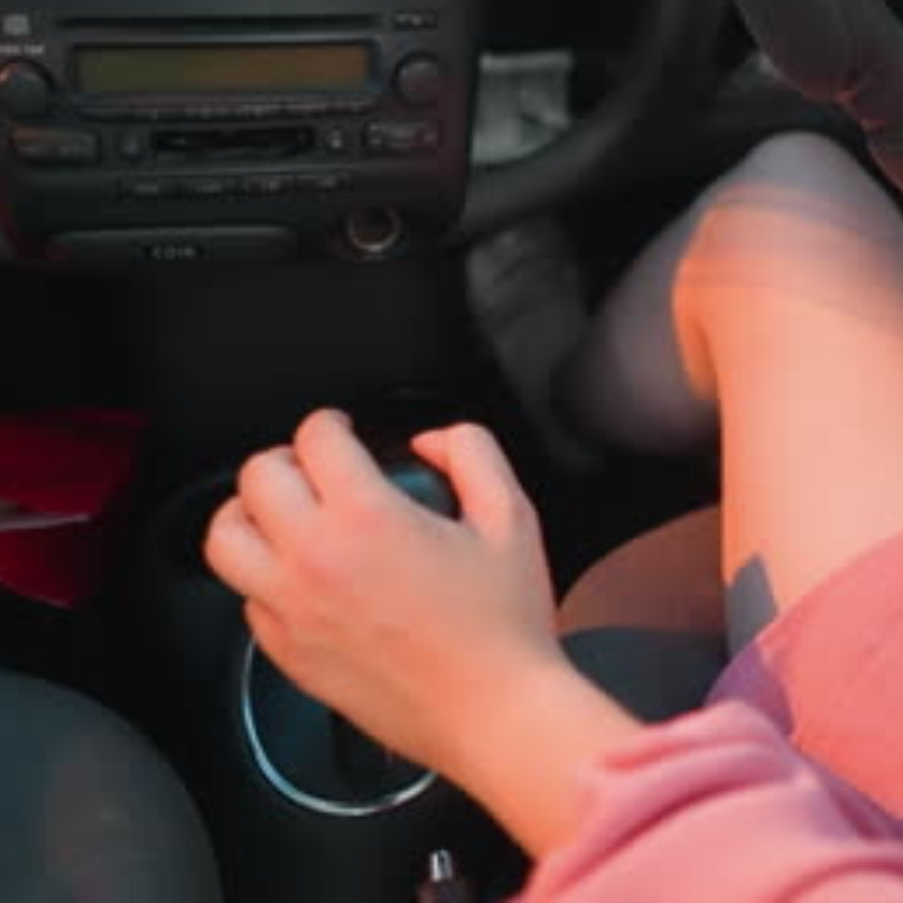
Is the surface at column 708, row 740 or the stereo display screen the nearer one?
1. the stereo display screen
2. the surface at column 708, row 740

2

distance camera the surface at column 320, row 306
1. 3038 mm
2. 2082 mm
3. 977 mm
4. 1426 mm

4

is the surface at column 302, row 603 closer than 2000 mm to the camera
1. No
2. Yes

2

